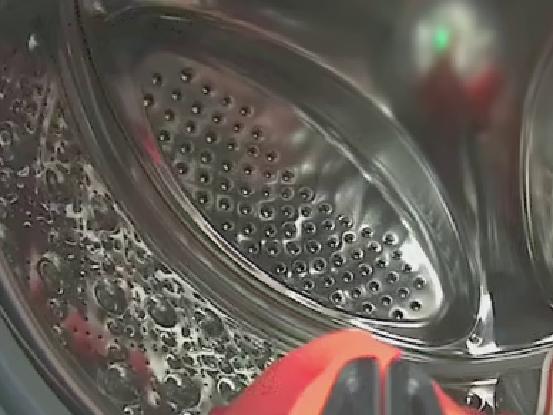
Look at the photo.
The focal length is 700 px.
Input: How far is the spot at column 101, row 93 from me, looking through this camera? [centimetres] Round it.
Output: Approximately 52 centimetres.
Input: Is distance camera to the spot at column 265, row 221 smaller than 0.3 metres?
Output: No.
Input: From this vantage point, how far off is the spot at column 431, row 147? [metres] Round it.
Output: Approximately 0.49 metres.
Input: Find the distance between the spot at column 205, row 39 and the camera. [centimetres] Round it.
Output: Approximately 50 centimetres.
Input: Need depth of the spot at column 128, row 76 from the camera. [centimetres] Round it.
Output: Approximately 52 centimetres.
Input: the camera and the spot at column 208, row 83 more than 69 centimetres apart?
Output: No.
